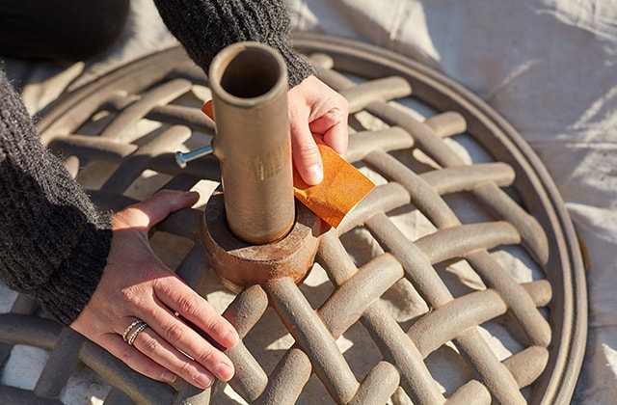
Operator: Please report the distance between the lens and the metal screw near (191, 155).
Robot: Roughly 77.4 centimetres from the viewpoint.
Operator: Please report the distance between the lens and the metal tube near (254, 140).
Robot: Roughly 65.0 centimetres from the viewpoint.
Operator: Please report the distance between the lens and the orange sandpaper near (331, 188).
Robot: Roughly 77.8 centimetres from the viewpoint.
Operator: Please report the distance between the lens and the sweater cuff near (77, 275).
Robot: Roughly 77.3 centimetres from the viewpoint.
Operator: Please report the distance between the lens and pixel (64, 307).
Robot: Roughly 78.3 centimetres from the viewpoint.
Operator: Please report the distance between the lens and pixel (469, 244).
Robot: Roughly 87.3 centimetres from the viewpoint.
